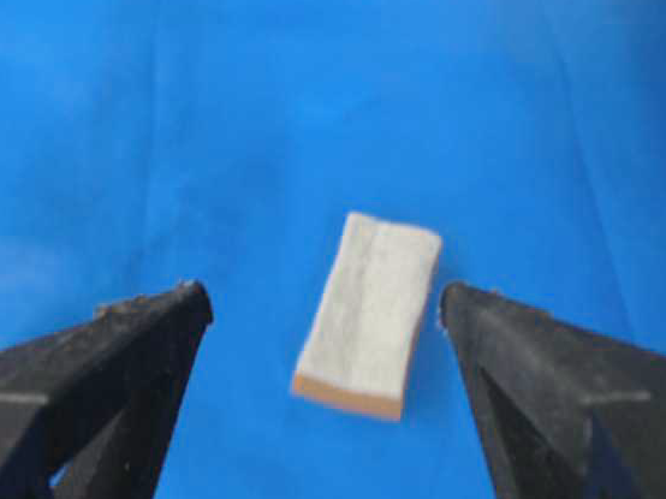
Q1. Say the depth of the spot at pixel x=632, y=253. A rough figure will do.
A1. 0.47 m

Q2. Could you estimate how far the sponge at pixel x=369, y=313 is from the camera? A rough figure will do.
A2. 0.42 m

Q3. The sponge at pixel x=369, y=313 from the spot at pixel x=394, y=156, distance? A rough figure will do.
A3. 0.14 m

Q4. Depth estimate for the spot at pixel x=582, y=173, please. A rough figure will do.
A4. 0.50 m

Q5. The spot at pixel x=394, y=156: more than 1 m from the lens or not? (yes/no)
A5. no

Q6. Tell me if the spot at pixel x=488, y=266 is nearer to the camera than 0.2 m. (yes/no)
A6. no

